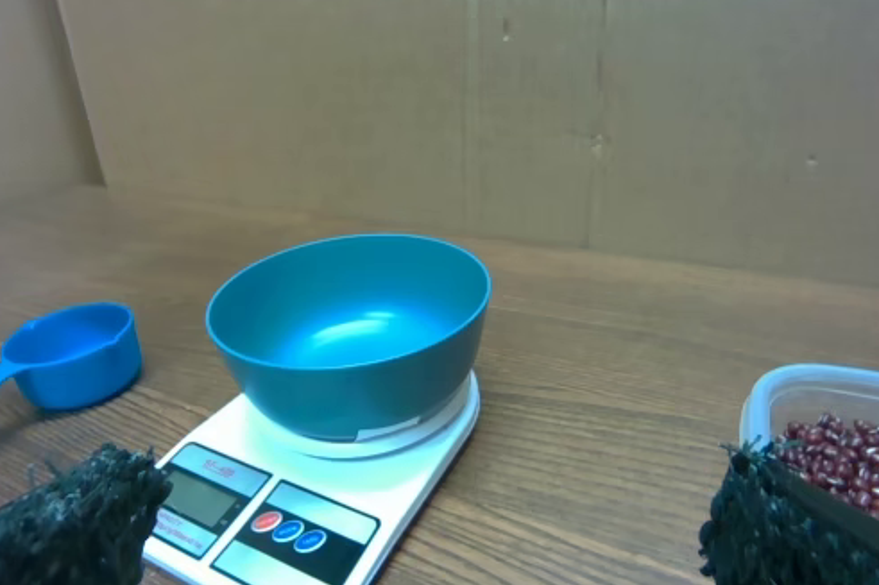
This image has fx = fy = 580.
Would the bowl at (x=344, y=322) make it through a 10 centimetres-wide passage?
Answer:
No
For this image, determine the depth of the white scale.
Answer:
Roughly 30.3 centimetres
